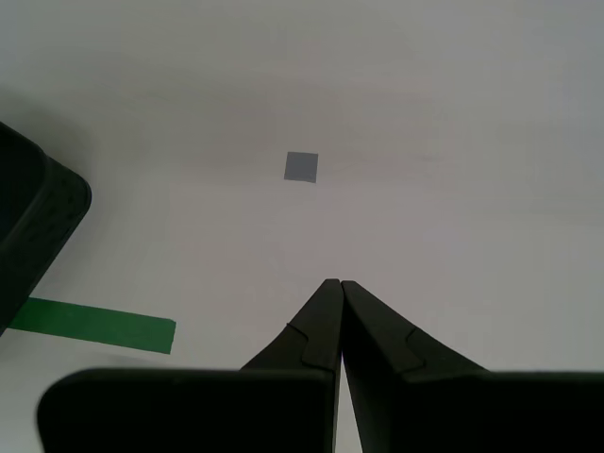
[request] At what distance from the camera does the spot at (x=183, y=144) appear?
[reply] 0.311 m
[request] How far from the camera would you say the spot at (x=427, y=117) is?
[reply] 0.306 m
[request] Judging from the image, how far is the spot at (x=466, y=179) from the spot at (x=433, y=289)?
[reply] 0.093 m
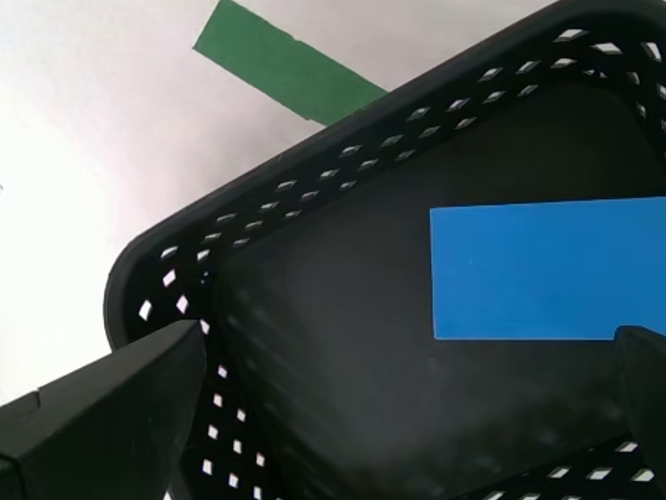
[request] At what distance from the camera does the spot at (x=238, y=436) appear?
[reply] 0.216 m
[request] How far from the camera would you say the spot at (x=474, y=140) is?
[reply] 0.206 m
[request] Judging from the image, how far is the spot at (x=294, y=223) from the spot at (x=238, y=436)?
[reply] 0.084 m
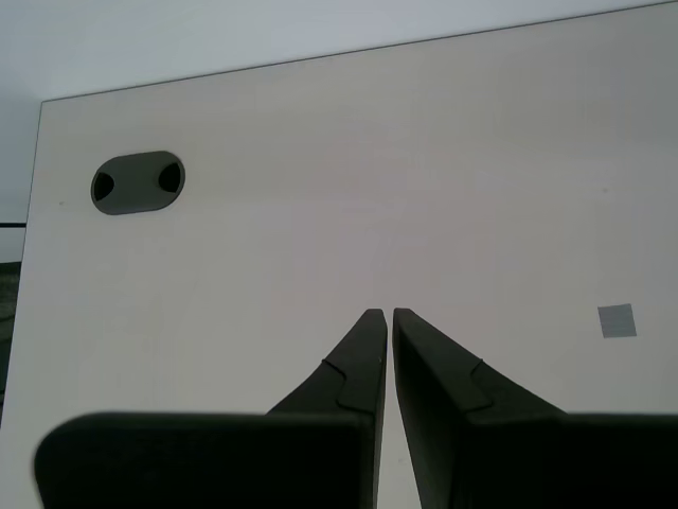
[request] At what distance from the camera does the spot at (x=436, y=449) appear?
[reply] 0.069 m
[request] How far from the camera would you say the spot at (x=168, y=253) is?
[reply] 0.384 m
[request] Judging from the image, how far is the spot at (x=436, y=449) from the spot at (x=168, y=253)?
[reply] 0.365 m
